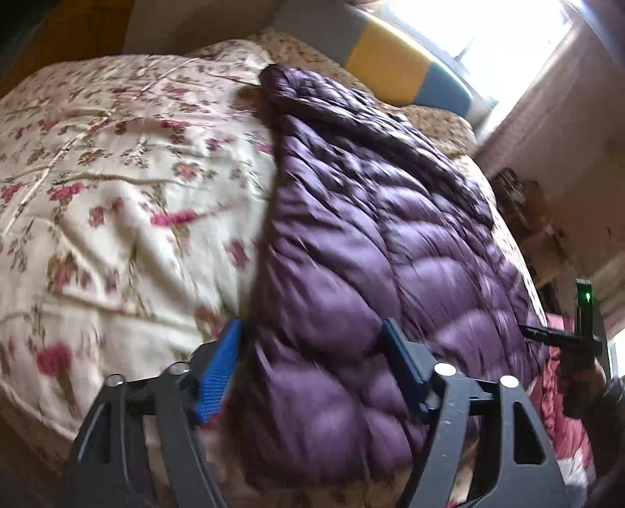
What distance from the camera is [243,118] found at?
0.23m

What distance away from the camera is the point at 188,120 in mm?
186

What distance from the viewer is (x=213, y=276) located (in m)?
0.13

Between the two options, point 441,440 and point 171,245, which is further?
point 171,245

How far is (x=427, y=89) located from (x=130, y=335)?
1309mm

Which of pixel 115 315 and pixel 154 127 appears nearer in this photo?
pixel 115 315

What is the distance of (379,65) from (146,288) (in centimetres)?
112.8

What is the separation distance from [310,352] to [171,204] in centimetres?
12.6

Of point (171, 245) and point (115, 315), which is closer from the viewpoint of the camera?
point (115, 315)

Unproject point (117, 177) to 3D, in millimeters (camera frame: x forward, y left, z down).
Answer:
(126, 143, -62)

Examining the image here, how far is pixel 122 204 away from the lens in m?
0.12

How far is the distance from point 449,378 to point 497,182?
6.340 feet

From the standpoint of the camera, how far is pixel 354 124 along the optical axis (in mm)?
247

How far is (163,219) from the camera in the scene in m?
0.13

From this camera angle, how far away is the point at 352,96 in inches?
13.44

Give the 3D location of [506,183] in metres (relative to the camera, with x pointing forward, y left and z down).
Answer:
(1.310, -1.461, -0.592)

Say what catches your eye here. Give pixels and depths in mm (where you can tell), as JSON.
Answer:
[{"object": "bright window", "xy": [488, 27]}, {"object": "floral bedspread", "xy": [116, 195], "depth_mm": 120}, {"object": "cluttered shelf", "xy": [524, 211]}]

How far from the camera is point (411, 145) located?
0.28 metres
